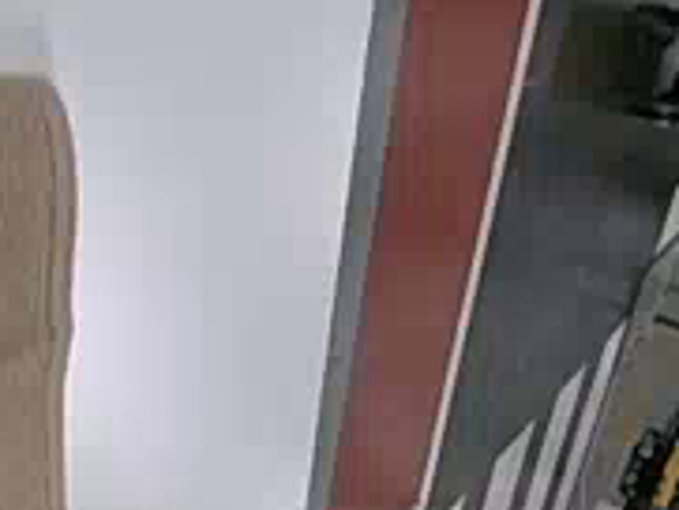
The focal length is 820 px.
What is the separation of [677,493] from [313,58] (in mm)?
9519

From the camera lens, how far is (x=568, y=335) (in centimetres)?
512.8

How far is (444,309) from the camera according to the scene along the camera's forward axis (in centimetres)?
318.5

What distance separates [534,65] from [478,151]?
46.2 centimetres

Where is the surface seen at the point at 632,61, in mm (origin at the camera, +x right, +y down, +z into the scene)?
(1417, -948, 4304)

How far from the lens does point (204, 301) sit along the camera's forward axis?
404mm

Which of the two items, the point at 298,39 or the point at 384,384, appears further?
the point at 384,384

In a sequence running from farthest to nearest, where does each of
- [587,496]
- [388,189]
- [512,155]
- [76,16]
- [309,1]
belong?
[587,496]
[512,155]
[388,189]
[309,1]
[76,16]

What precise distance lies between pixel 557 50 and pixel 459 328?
3.737 feet

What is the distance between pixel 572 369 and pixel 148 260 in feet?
18.10

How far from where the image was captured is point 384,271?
2607 millimetres

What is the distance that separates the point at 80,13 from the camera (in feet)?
0.94

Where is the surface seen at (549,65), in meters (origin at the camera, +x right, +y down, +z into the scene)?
(0.786, -0.723, 3.300)

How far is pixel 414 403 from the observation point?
3237mm

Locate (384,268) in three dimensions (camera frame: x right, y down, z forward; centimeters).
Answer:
(13.0, 4.4, 260.1)

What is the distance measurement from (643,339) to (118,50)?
7416 millimetres

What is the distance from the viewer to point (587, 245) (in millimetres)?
4813

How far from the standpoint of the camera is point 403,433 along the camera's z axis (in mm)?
3246

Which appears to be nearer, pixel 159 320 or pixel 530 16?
pixel 159 320

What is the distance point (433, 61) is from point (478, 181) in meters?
0.73

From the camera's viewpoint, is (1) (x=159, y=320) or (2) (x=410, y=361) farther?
(2) (x=410, y=361)

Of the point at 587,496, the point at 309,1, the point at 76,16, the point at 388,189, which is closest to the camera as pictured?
the point at 76,16

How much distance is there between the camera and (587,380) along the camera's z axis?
604.4cm
